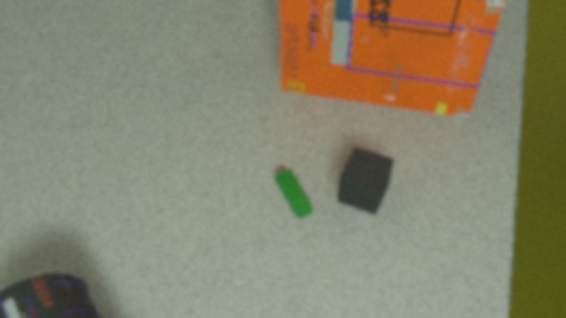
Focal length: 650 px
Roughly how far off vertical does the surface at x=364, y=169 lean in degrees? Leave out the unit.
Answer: 89
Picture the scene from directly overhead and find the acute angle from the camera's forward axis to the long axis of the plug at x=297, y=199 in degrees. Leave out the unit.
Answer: 23
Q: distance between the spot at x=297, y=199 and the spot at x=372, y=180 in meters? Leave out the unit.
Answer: 0.054
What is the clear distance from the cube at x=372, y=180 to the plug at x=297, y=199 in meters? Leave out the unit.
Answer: 0.019
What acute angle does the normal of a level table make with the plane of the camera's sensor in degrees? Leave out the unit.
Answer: 49
